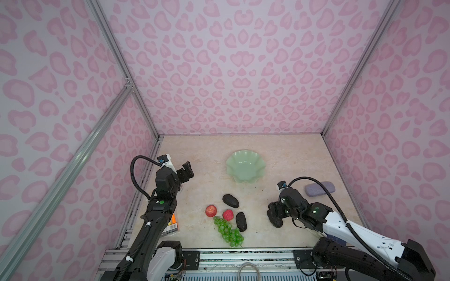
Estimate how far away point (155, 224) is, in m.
0.515
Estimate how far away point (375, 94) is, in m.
0.837
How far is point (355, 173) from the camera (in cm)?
98.4
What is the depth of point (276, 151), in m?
1.143
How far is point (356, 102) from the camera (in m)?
0.954
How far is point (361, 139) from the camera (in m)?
0.934
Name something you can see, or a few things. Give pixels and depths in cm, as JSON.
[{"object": "red fake apple", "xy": [211, 210], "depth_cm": 84.6}, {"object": "green fake grape bunch", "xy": [233, 237], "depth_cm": 76.0}, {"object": "pink fake strawberry", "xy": [228, 215], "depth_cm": 83.0}, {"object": "green wavy fruit bowl", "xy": [244, 165], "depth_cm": 105.5}]
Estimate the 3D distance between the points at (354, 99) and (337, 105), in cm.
10.1
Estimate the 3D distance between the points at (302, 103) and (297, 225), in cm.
72.6
